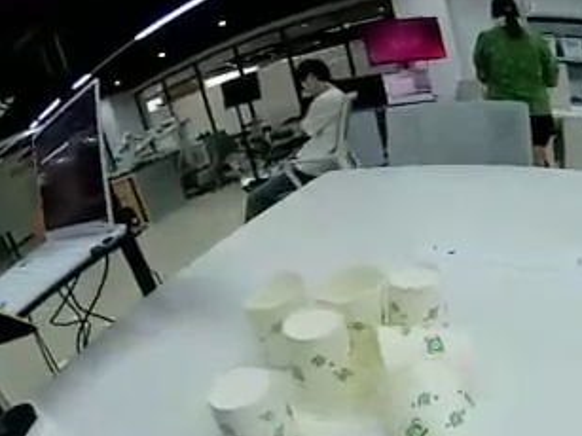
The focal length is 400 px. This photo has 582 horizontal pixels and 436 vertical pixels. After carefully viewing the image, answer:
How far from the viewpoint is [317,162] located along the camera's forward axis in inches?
83.11

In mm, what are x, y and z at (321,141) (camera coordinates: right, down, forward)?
(159, -422, 2132)

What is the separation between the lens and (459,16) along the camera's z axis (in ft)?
13.34

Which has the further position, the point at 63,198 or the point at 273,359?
the point at 63,198

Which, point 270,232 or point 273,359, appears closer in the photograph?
point 273,359

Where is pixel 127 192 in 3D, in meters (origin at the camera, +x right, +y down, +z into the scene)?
(-1.991, -0.405, 4.656)

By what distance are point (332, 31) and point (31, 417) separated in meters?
5.38

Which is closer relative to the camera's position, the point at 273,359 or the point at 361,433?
the point at 361,433

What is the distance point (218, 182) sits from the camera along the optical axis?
5.45 m

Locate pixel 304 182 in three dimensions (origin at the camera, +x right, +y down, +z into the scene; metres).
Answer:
(0.070, -0.192, 2.158)

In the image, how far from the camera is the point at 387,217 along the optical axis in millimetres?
791

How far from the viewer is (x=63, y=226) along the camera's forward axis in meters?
0.69

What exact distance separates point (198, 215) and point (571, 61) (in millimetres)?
4599

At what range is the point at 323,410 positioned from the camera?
0.33m

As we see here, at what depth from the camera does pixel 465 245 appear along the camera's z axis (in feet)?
1.95

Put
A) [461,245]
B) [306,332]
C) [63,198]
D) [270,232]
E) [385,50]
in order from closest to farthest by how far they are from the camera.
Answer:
[306,332], [461,245], [63,198], [270,232], [385,50]

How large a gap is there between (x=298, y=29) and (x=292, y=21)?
14.5 cm

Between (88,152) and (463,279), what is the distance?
1.947ft

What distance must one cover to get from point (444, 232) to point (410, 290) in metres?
0.35

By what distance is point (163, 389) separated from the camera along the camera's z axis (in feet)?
1.39

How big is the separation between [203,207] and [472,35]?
151.78 inches

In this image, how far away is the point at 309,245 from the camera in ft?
2.43

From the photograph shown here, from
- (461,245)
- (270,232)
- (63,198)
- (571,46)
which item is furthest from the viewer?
(571,46)
